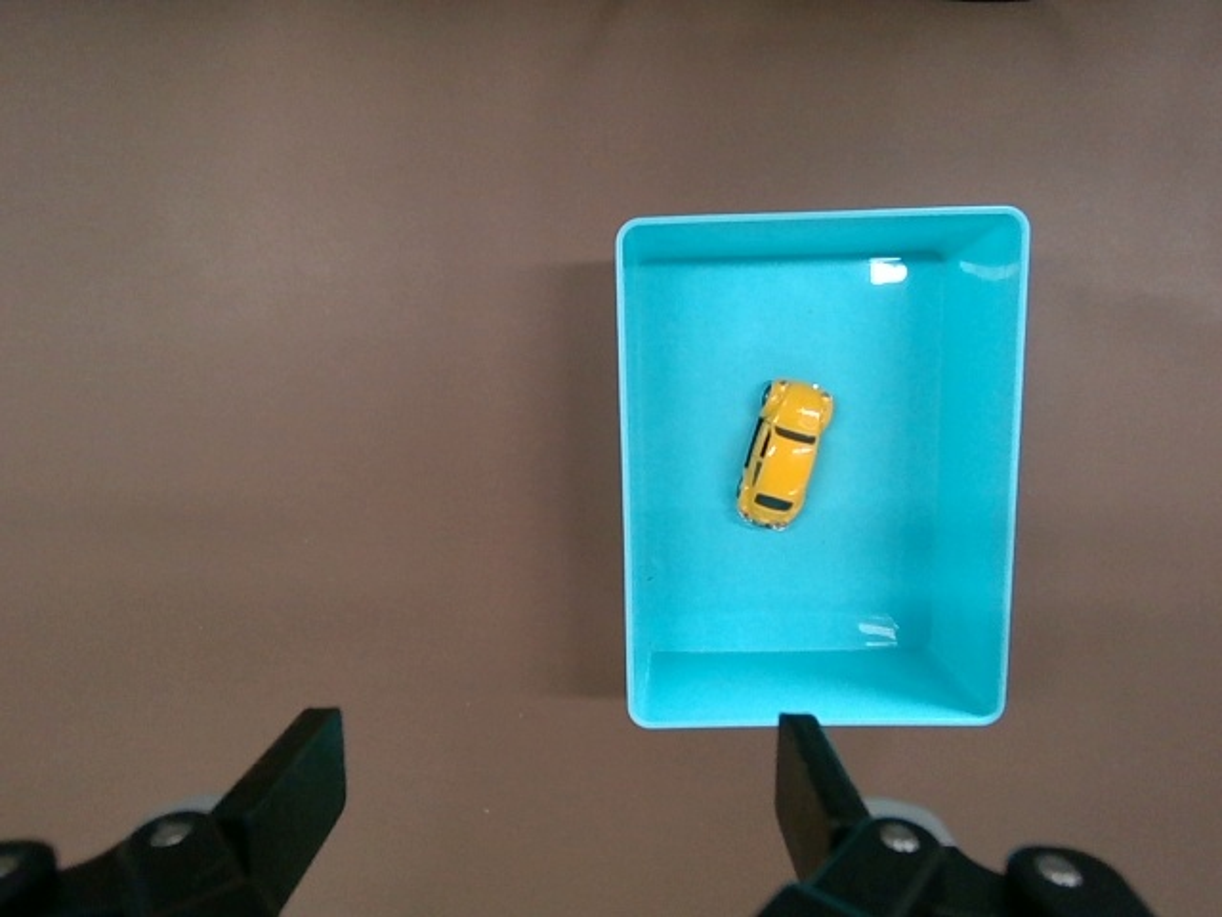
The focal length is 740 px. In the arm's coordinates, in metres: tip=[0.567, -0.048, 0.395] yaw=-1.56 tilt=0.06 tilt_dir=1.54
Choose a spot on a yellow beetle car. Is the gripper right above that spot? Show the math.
Yellow beetle car: pixel (783, 457)
Spot straight below the gripper: (620, 503)
Error right in the picture ≈ 0.111 m
Error up in the picture ≈ 0.021 m
Picture right, in the arm's axes = (cos(yaw), sin(yaw)) = (cos(-1.56), sin(-1.56)) = (0.011, -1.000)
Picture up, in the arm's axes = (-sin(yaw), cos(yaw)) = (1.000, 0.011)
Move = error right × picture right + error up × picture up = 0.111 × (0.011, -1.000) + 0.021 × (1.000, 0.011) = (0.022, -0.111) m
Target = tip + move = (0.567, -0.048) + (0.022, -0.111) = (0.589, -0.159) m
Distance to move = √(0.022² + (-0.111)²) = 0.113 m
Lined up (within 0.02 m)? 0.113 ≥ 0.02, so no
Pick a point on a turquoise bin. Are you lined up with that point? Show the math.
Turquoise bin: pixel (629, 480)
Spot straight below the gripper: (620, 503)
Error right in the picture ≈ 0.006 m
Error up in the picture ≈ 0.015 m
Picture right, in the arm's axes = (cos(yaw), sin(yaw)) = (cos(-1.56), sin(-1.56)) = (0.011, -1.000)
Picture up, in the arm's axes = (-sin(yaw), cos(yaw)) = (1.000, 0.011)
Move = error right × picture right + error up × picture up = 0.006 × (0.011, -1.000) + 0.015 × (1.000, 0.011) = (0.015, -0.006) m
Target = tip + move = (0.567, -0.048) + (0.015, -0.006) = (0.582, -0.054) m
Distance to move = √(0.015² + (-0.006)²) = 0.016 m
Lined up (within 0.02 m)? 0.016 < 0.02, so yes
